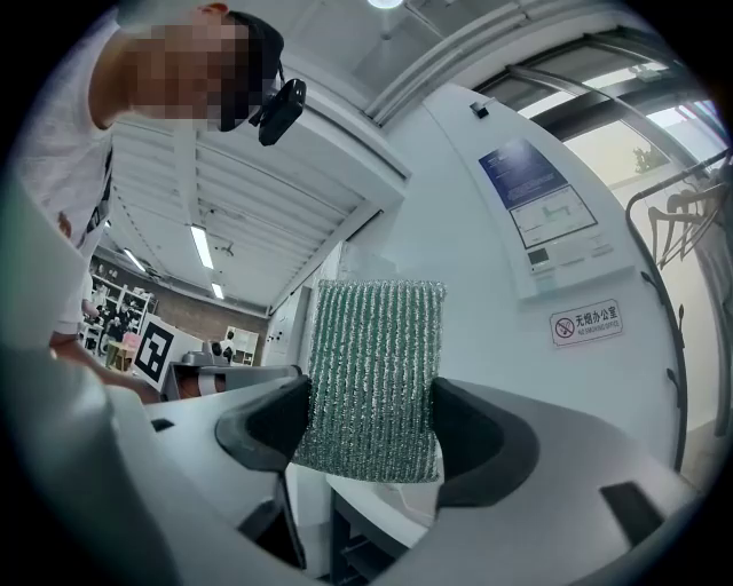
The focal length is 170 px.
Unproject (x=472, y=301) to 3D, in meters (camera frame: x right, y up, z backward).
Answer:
(0.436, -0.036, -0.662)

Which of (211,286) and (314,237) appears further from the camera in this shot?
(211,286)

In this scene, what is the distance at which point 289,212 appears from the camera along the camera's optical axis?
182.7cm

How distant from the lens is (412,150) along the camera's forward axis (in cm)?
147.9

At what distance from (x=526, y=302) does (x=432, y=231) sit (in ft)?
2.132

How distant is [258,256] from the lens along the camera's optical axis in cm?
256.9

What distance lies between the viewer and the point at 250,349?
4.090 metres

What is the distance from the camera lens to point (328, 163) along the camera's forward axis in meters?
1.085

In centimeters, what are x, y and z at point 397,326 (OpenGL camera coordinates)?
(1.5, -1.8, -8.8)

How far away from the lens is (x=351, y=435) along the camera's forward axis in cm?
7.0

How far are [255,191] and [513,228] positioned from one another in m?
2.224

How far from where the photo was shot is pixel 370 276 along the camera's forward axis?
2.857ft

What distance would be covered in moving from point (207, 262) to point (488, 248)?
131.01 inches

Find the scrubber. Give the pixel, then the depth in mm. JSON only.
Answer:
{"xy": [371, 377], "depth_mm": 80}

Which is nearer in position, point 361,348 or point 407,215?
point 361,348

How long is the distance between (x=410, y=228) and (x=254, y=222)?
78.55 inches

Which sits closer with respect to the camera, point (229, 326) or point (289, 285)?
point (289, 285)

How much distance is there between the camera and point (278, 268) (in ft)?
9.517
